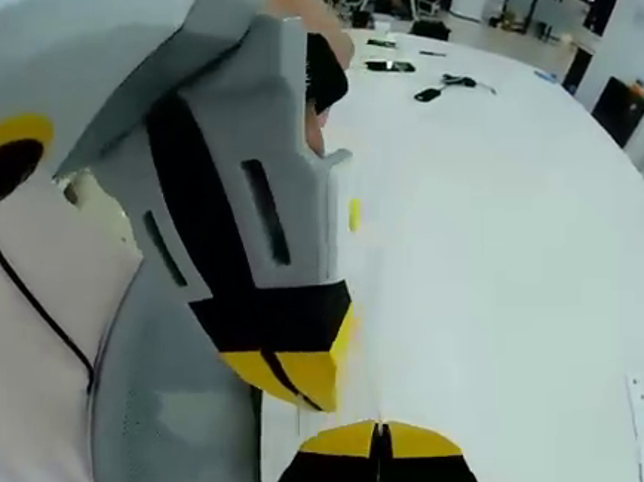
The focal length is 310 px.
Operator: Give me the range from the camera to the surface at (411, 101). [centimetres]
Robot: Somewhere near 76.6 cm.
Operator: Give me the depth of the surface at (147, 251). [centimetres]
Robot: The camera is 9.7 cm from the surface at (147, 251).
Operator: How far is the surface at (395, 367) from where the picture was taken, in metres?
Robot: Roughly 0.351 m from the viewpoint.
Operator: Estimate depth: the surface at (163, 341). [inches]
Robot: I'd say 11.2 in.
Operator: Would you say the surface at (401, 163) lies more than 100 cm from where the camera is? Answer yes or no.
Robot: no
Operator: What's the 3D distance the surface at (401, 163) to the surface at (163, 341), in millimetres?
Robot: That's roughly 508 mm.
